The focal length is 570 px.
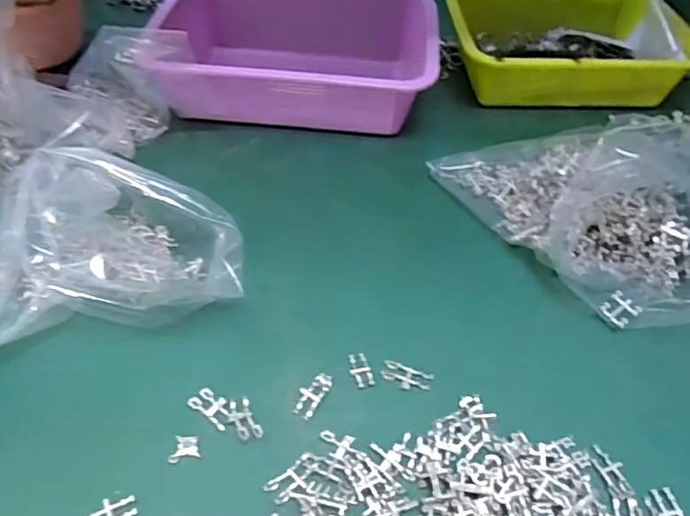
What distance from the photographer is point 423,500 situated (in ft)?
1.138

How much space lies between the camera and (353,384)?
404 mm

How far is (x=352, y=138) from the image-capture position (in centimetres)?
62.7

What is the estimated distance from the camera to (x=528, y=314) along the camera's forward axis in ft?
1.480

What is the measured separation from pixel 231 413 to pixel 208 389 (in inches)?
0.99

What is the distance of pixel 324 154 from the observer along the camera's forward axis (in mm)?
597

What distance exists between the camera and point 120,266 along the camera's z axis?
1.463 feet

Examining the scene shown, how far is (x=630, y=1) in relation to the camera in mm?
722

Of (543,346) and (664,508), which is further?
(543,346)

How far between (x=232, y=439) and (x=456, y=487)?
0.145 meters

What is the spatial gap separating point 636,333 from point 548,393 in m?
0.093

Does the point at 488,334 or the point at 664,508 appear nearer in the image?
the point at 664,508

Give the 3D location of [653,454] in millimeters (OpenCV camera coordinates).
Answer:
(200, 127, 372)

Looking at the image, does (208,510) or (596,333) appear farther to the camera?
(596,333)

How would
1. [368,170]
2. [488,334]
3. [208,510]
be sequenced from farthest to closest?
[368,170] → [488,334] → [208,510]

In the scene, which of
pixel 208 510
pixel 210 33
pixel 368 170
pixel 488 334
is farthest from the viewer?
pixel 210 33

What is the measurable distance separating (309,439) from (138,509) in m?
0.109

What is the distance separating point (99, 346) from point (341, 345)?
0.566ft

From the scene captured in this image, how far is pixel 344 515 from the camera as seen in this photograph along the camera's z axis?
13.39 inches

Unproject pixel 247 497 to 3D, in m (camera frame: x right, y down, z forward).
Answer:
(-0.059, 0.145, 0.349)

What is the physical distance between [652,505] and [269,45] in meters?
0.627

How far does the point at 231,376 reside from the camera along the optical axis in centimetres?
40.4

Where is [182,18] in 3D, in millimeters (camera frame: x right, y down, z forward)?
(-193, -284, 681)
